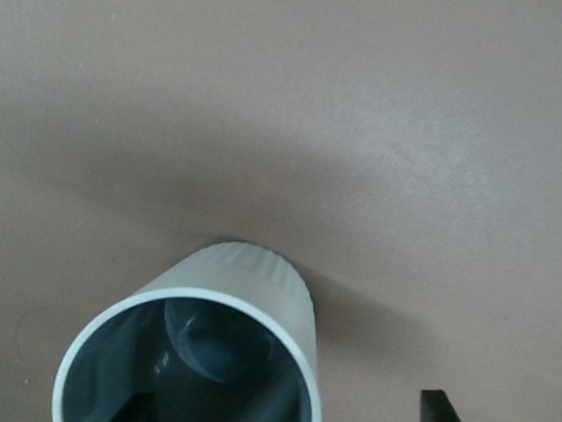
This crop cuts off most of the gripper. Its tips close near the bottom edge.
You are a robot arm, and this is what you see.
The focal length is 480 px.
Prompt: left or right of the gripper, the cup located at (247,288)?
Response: Left.

